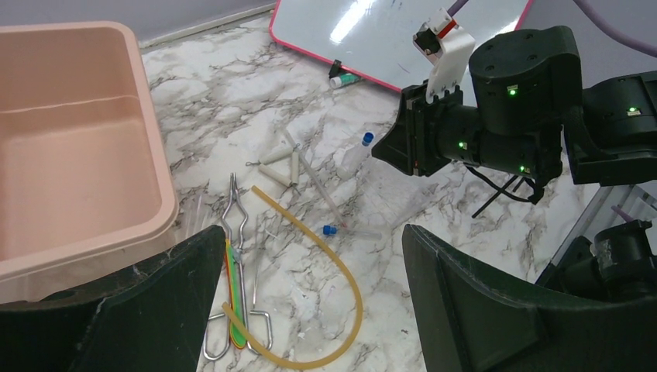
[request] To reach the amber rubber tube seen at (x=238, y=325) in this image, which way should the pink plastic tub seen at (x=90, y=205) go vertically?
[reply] down
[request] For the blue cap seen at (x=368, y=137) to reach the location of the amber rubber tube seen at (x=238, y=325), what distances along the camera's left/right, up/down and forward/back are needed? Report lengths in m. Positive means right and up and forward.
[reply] -0.156, -0.224, -0.092
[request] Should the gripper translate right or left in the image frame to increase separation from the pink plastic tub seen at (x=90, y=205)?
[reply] right
